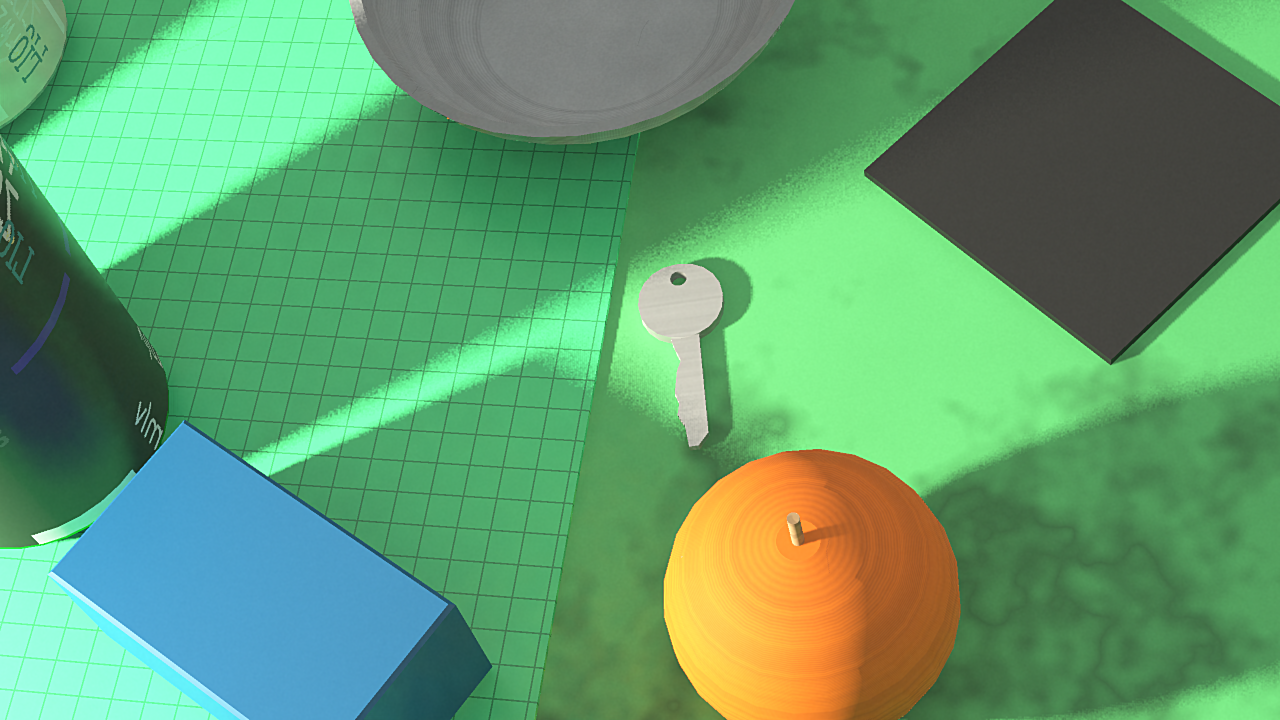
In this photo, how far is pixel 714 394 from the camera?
1.670 feet

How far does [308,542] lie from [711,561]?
9.0 cm

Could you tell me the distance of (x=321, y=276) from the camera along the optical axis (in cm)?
54.1

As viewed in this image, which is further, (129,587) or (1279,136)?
(1279,136)

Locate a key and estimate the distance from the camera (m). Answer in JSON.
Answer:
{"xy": [684, 330], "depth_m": 0.515}

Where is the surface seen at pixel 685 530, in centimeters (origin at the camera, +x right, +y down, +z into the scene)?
(0.9, 3.5, 44.4)

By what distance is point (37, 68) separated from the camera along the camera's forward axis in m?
0.574

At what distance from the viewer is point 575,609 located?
48.8 centimetres

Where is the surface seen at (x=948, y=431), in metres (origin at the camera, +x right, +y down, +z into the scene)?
(0.070, 0.016, 0.495)

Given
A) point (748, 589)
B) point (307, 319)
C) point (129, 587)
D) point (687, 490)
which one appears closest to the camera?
point (748, 589)

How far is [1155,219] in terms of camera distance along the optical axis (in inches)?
20.07

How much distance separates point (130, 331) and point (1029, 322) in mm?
208

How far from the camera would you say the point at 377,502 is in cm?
50.7

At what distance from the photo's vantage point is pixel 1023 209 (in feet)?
1.696

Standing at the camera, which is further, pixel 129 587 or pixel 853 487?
pixel 129 587

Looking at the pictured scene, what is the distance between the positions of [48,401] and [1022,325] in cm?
21.9

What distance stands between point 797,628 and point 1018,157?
156 mm

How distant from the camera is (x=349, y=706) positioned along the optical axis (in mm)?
443
